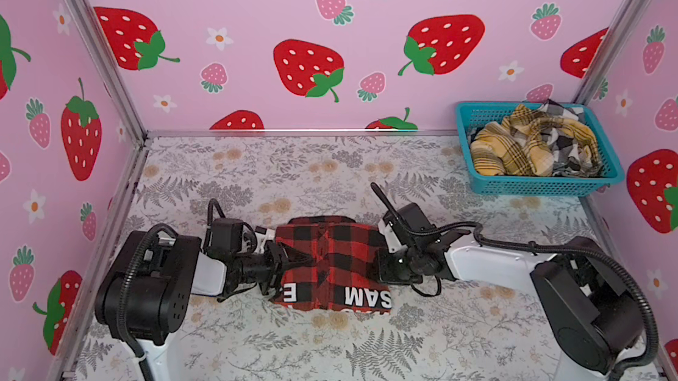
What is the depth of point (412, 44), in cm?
107.0
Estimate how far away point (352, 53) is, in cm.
108.7
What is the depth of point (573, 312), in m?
0.489
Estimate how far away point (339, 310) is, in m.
0.883
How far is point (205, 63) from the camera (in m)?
1.107
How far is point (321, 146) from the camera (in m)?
1.207
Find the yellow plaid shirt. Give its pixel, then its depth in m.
(517, 145), 1.059 m
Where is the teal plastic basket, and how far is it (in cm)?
(511, 149), 105.8 cm
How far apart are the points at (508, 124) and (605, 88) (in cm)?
24.0
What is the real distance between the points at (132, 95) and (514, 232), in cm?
101.6
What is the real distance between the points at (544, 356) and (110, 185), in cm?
107.8
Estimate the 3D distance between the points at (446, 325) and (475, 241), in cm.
29.9
